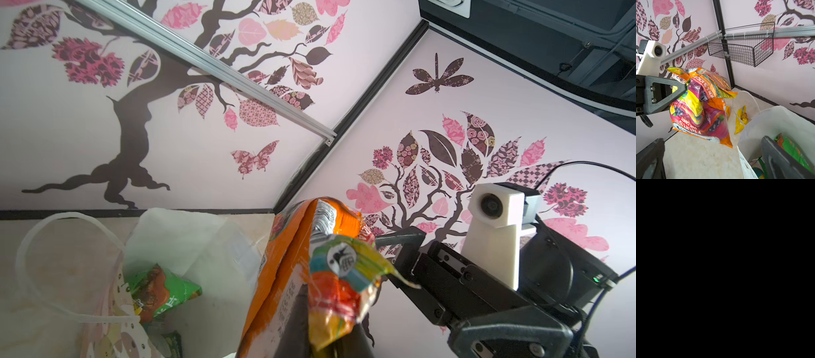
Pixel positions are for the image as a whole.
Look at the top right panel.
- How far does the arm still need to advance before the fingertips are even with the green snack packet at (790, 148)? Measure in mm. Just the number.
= 134
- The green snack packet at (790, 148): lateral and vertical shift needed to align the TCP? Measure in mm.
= 252 to the right, 226 down
